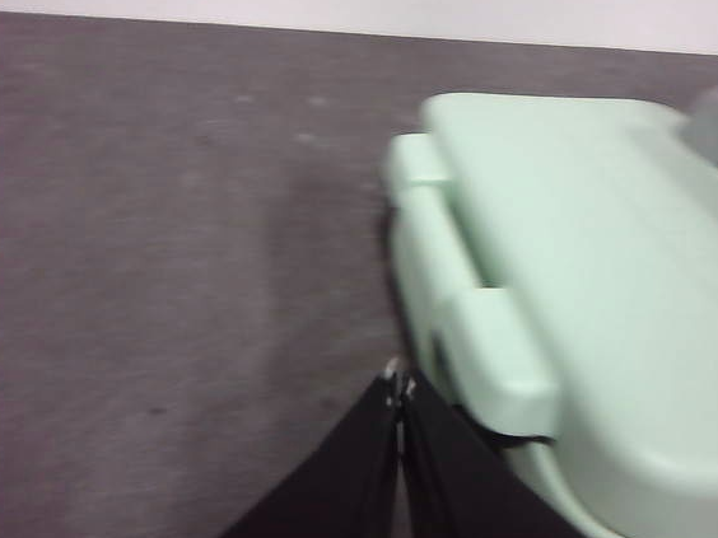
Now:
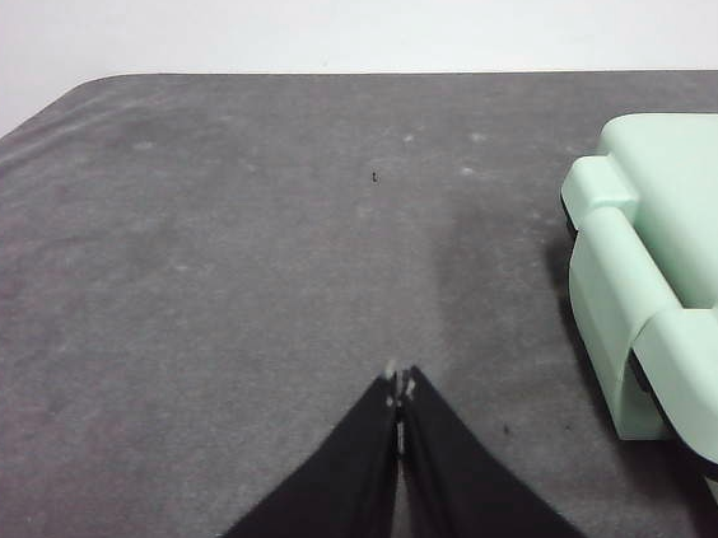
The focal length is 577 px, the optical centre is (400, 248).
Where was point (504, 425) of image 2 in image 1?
[326, 399]
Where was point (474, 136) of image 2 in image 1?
[313, 100]
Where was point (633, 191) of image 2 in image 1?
[449, 171]
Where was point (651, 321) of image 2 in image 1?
[451, 301]
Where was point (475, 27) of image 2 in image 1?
out of view
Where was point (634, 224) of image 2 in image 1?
[449, 203]
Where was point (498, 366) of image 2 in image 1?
[324, 341]
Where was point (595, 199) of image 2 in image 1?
[412, 178]
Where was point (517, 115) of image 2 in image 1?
[359, 79]
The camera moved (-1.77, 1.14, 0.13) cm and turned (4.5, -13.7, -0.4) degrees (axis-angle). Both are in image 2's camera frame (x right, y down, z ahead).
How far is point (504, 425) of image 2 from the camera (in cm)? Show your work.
Match in image 1: (326, 399)
Lens distortion: small
Corrected for the turn = (326, 399) rotated by (-4.5, 13.7, 0.4) degrees = (463, 448)
Parallax in x = 463 - 504 = -41 px
Pixels from centre = 463 - 400 = 63 px
Depth = (focal length * move right - pixels from centre * move ahead) / parallax = (577 * (-1.77) - 63 * 0.13) / (-41) = (-1021.29 - 8.19) / (-41) = -1029.48 / (-41) = 25.1 cm
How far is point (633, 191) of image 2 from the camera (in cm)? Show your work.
Match in image 1: (449, 171)
Lens distortion: small
Corrected for the turn = (449, 171) rotated by (-4.5, 13.7, 0.4) degrees = (593, 215)
Parallax in x = 593 - 633 = -40 px
Pixels from centre = 593 - 400 = 193 px
Depth = (focal length * move right - pixels from centre * move ahead) / parallax = (577 * (-1.77) - 193 * 0.13) / (-40) = (-1021.29 - 25.09) / (-40) = -1046.38 / (-40) = 26.2 cm
